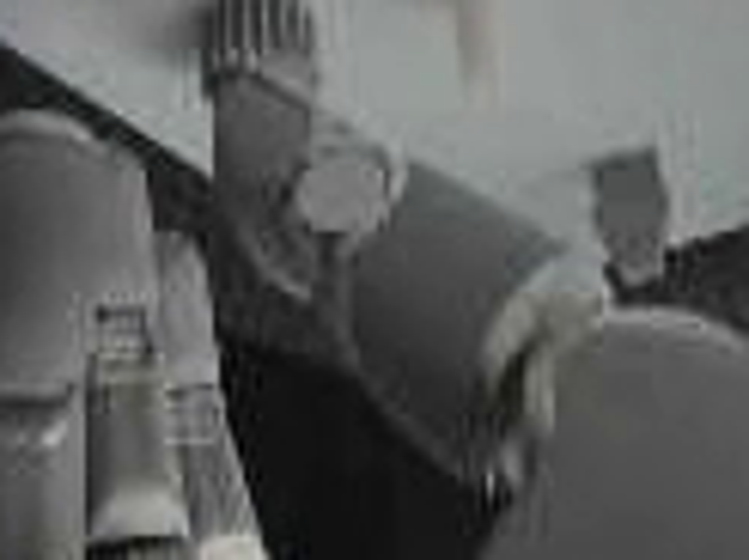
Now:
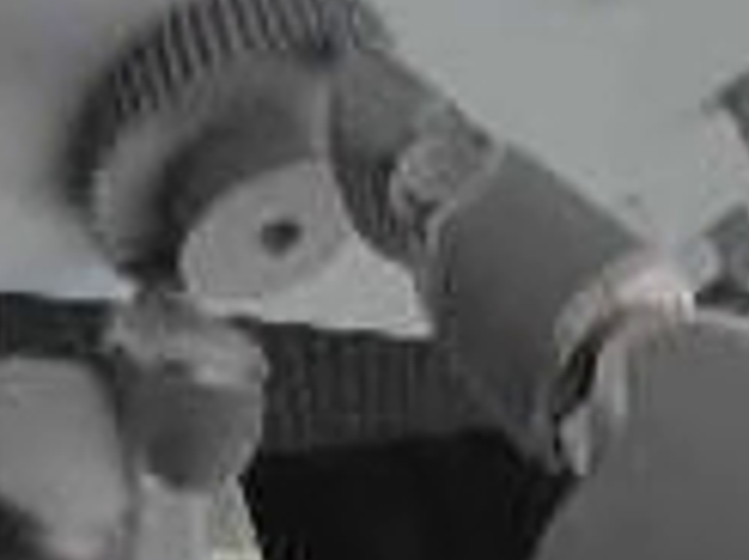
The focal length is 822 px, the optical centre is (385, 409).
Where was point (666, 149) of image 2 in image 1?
out of view
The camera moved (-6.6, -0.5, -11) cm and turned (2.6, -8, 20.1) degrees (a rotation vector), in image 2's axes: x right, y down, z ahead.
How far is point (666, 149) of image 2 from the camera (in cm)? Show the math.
Same point in image 1: out of view, so can't triangulate
Depth ≈ 22.5 cm
